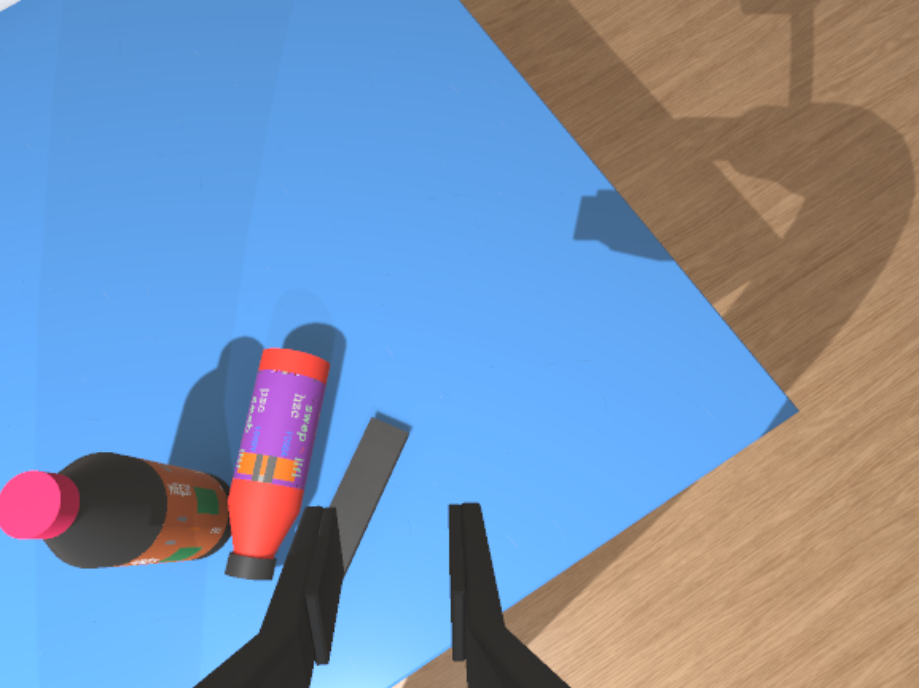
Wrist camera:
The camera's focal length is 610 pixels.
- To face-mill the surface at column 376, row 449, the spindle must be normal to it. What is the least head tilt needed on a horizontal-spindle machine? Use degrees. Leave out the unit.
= 90
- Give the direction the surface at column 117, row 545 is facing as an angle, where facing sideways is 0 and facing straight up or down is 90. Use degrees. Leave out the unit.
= 28
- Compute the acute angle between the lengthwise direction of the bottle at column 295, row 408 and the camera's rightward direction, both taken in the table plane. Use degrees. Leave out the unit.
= 81
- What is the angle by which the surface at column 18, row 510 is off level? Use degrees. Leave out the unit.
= 0
